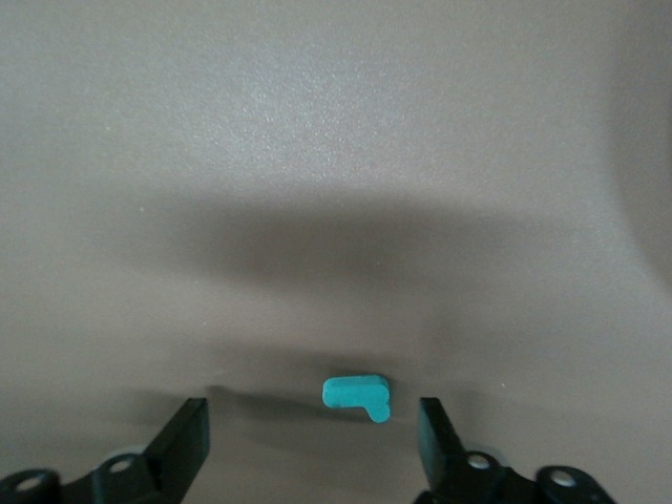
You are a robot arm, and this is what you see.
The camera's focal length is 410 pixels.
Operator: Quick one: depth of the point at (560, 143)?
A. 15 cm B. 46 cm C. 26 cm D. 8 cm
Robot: A
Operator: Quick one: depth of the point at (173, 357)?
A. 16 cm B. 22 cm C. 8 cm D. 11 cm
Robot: A
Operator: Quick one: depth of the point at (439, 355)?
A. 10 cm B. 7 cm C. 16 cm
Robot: C
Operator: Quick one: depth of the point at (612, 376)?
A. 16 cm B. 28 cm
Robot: A
